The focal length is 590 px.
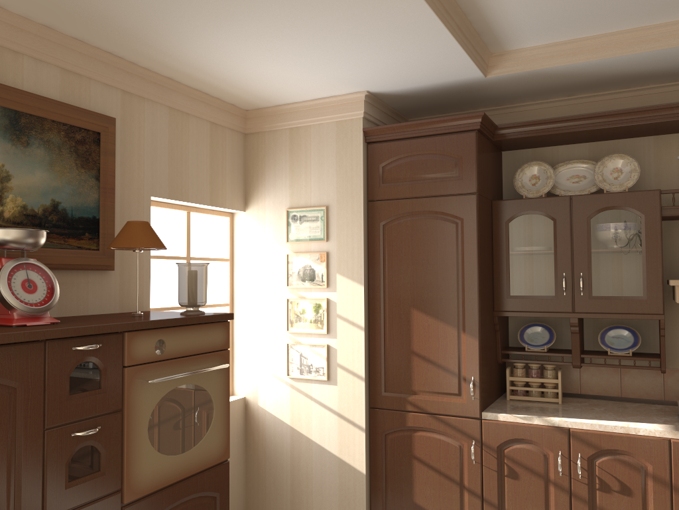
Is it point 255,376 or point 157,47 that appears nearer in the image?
point 157,47

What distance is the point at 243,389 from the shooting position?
3502 millimetres

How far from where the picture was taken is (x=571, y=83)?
3051mm

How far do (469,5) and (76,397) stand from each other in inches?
81.7

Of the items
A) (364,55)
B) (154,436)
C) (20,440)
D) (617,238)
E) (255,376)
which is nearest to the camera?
(20,440)

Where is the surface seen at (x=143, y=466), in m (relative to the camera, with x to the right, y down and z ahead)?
(-0.71, 0.77, 2.14)

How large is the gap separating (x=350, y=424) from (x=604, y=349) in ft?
4.71

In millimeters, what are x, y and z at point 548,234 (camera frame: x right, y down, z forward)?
(1090, -109, 3064)

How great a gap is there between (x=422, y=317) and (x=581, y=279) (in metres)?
0.82

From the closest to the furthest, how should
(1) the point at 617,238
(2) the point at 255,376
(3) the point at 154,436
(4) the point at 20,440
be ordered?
(4) the point at 20,440
(3) the point at 154,436
(1) the point at 617,238
(2) the point at 255,376

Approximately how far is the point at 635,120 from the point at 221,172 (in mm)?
2178

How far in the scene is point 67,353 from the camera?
6.14ft

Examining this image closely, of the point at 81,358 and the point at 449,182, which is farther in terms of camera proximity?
the point at 449,182

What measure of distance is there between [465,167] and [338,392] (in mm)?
1374

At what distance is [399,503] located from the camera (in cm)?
307

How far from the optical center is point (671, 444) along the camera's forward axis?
8.26 feet

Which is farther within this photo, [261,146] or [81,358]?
[261,146]

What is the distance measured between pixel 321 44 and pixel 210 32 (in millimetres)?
467

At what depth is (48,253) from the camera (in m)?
2.32

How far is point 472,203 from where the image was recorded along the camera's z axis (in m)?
2.94

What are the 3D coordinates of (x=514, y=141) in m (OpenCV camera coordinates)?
(0.96, -0.62, 3.23)

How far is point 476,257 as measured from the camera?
9.59 ft

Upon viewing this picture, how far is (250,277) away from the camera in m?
3.51
